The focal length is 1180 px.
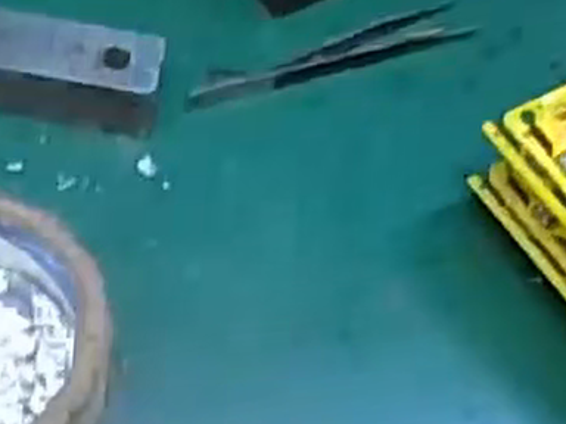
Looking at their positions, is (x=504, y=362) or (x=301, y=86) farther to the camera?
(x=301, y=86)

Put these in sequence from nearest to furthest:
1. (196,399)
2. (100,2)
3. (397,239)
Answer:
(196,399) < (397,239) < (100,2)

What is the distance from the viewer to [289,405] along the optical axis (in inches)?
14.01

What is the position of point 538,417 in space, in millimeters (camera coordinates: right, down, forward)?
(78, 63, 366)

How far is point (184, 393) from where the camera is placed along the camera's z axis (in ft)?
1.166

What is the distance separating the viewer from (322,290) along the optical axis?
37.8 centimetres

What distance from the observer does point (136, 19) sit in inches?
16.95

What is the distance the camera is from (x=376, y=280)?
15.06 inches

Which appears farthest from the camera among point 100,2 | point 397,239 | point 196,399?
point 100,2

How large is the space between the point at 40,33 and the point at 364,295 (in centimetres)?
13.7

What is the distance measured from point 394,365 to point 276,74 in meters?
0.118

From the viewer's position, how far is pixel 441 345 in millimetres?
372

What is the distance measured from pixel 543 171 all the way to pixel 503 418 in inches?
3.01

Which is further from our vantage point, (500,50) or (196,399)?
(500,50)

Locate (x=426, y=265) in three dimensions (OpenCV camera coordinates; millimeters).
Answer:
(47, 17, 387)

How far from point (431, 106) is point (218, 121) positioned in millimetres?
77

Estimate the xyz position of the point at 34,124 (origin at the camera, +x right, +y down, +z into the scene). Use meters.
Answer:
(-0.084, -0.030, 0.398)

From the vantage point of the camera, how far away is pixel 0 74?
15.08 inches

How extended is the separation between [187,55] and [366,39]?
0.066 meters

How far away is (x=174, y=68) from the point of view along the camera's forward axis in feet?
1.360

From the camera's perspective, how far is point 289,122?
0.413 meters

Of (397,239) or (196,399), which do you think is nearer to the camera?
(196,399)

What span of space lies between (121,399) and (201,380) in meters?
0.024
